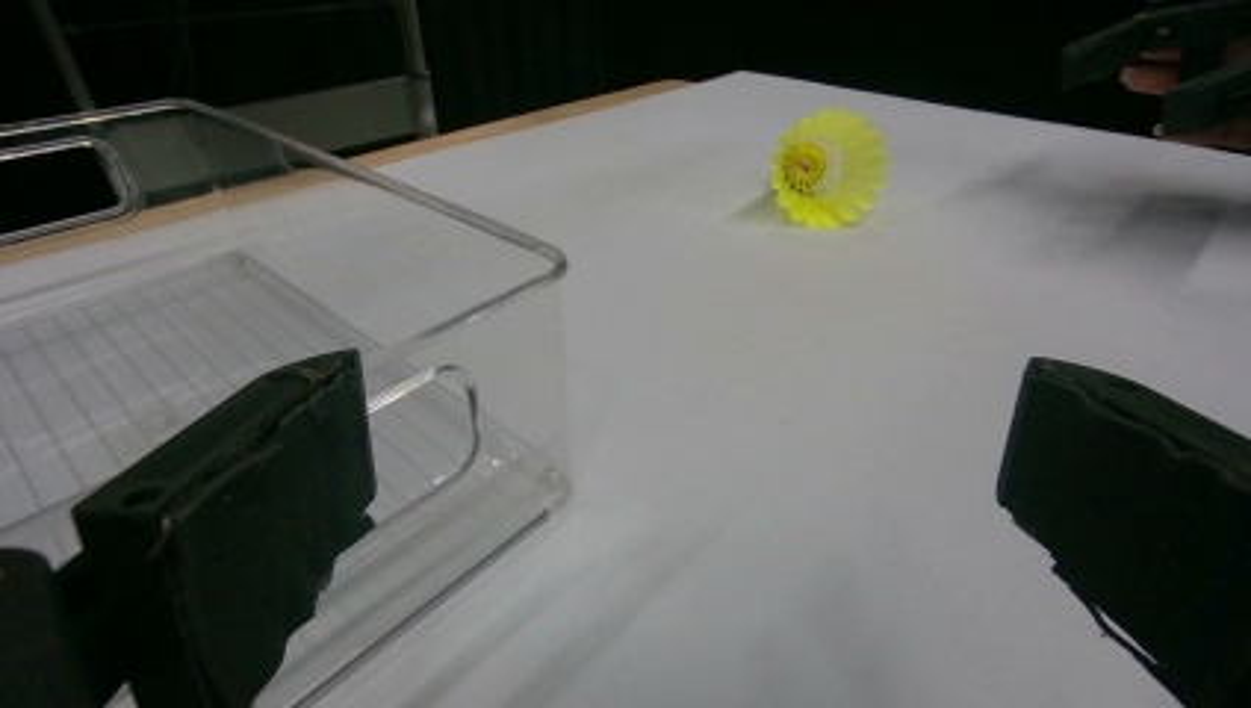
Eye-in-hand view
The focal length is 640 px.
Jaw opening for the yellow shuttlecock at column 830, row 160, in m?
0.063 m

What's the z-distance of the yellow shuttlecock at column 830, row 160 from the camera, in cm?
36.3 cm

